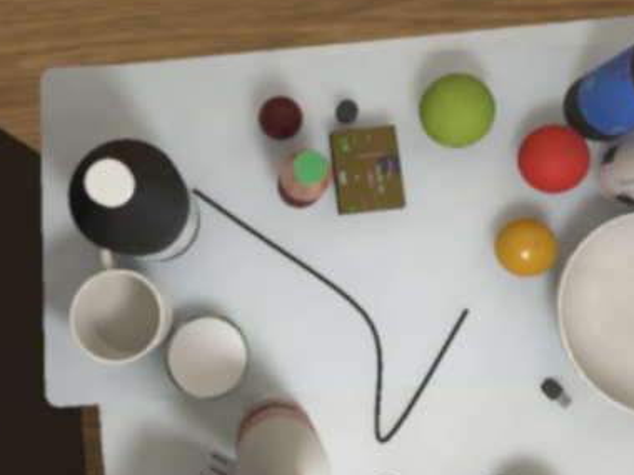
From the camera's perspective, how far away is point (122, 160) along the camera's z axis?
1.783 ft

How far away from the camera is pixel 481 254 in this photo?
849mm

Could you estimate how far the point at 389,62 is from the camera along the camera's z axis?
85.2cm

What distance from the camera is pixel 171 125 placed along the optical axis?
82.6 cm

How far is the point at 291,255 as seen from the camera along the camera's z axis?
0.824m

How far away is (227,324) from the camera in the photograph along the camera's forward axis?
78.4 cm

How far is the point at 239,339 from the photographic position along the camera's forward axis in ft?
2.574

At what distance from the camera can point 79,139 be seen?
815 millimetres
